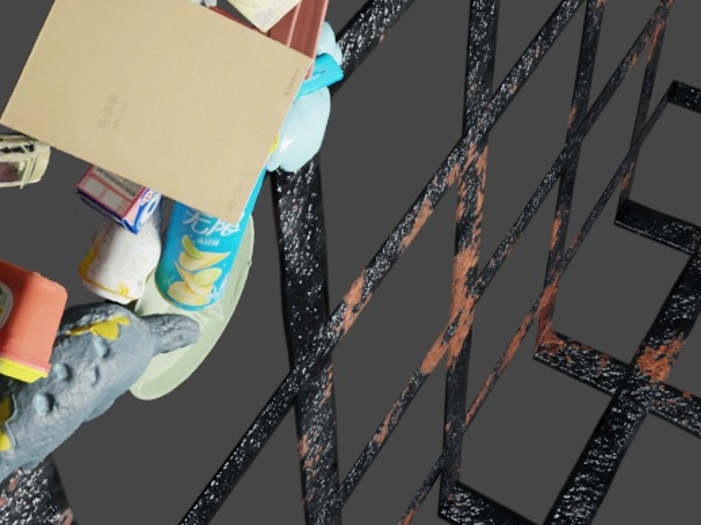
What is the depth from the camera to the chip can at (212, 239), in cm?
110.0
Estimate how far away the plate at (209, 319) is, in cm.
130.1
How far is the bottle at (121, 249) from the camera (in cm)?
112.1
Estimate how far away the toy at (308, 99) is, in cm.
134.3
